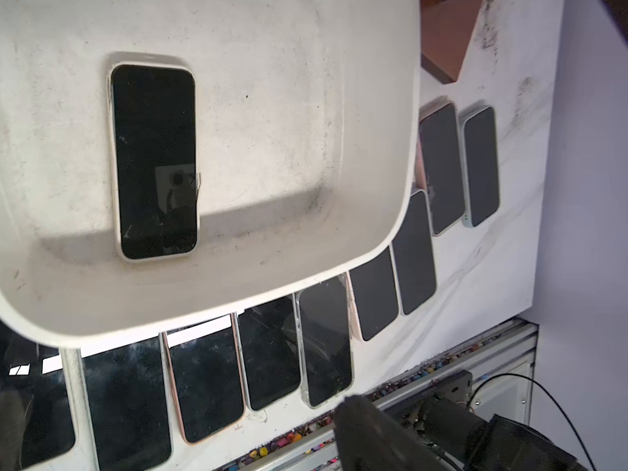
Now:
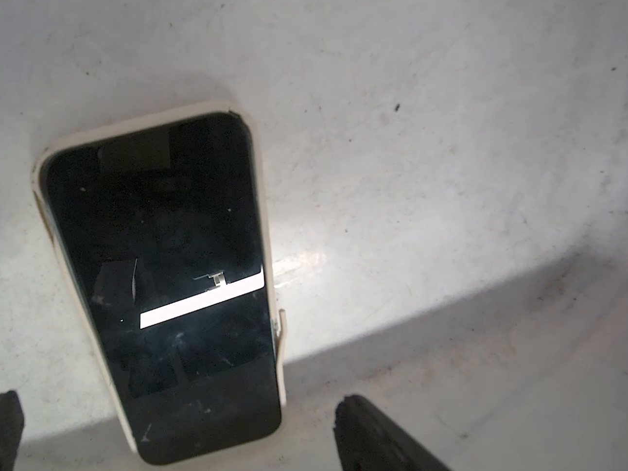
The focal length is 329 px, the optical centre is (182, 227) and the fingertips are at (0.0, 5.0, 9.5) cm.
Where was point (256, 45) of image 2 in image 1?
[198, 54]
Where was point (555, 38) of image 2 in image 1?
[298, 87]
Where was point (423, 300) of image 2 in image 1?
[261, 194]
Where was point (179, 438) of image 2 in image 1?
[144, 239]
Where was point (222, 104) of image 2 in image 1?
[187, 68]
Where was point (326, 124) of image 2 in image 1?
[221, 95]
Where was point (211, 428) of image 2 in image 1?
[161, 237]
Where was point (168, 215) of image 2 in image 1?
[160, 107]
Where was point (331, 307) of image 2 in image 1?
[221, 186]
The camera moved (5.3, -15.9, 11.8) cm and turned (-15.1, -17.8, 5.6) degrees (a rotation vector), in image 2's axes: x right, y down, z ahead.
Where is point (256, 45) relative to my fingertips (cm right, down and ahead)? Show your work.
Match in image 1: (198, 54)
Lens distortion: small, but non-square pixels can throw off triangulation
Estimated depth ≈ 10.9 cm
Right of the camera ≈ 2.5 cm
Down from the camera ≈ -5.7 cm
Offset = (right, down, depth) − fingertips = (2.5, -5.7, 10.9) − (0.0, 5.0, 9.5) = (2.5, -10.7, 1.4) cm
Between the fingers? no
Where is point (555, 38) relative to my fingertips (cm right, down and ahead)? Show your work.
Match in image 1: (298, 87)
Lens distortion: small, but non-square pixels can throw off triangulation
Estimated depth ≈ 11.9 cm
Right of the camera ≈ 13.6 cm
Down from the camera ≈ -6.4 cm
Offset = (right, down, depth) − fingertips = (13.6, -6.4, 11.9) − (0.0, 5.0, 9.5) = (13.6, -11.4, 2.4) cm
Between the fingers? no
